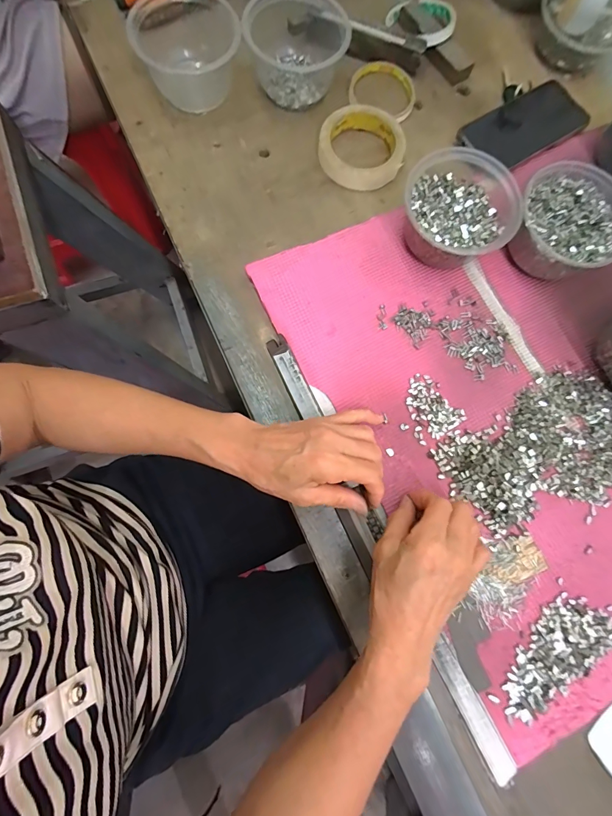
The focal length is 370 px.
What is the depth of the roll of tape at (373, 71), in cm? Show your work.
Edge pixels: (351, 76), (415, 102)
Real size ≈ 8.7 cm
Size in pixels = √((415 - 351)² + (102 - 76)²) = 69 px
Depth = focal length × real size / size in pixels = 370 × 8.7 / 69 = 46.7 cm
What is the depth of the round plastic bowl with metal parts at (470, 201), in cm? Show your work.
Edge pixels: (455, 147), (455, 269)
Real size ≈ 12.9 cm
Size in pixels = 269 - 147 = 122 px
Depth = focal length × real size / size in pixels = 370 × 12.9 / 122 = 39.1 cm
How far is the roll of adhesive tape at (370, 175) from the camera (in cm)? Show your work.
Edge pixels: (317, 148), (406, 148)
Real size ≈ 10.4 cm
Size in pixels = 406 - 317 = 89 px
Depth = focal length × real size / size in pixels = 370 × 10.4 / 89 = 43.2 cm
